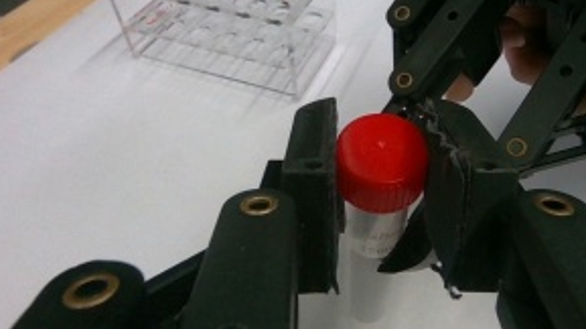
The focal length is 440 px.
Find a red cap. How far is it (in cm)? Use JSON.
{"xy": [380, 159], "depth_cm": 8.6}
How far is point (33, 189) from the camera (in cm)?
27.9
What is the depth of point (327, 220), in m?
0.076
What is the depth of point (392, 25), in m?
0.145
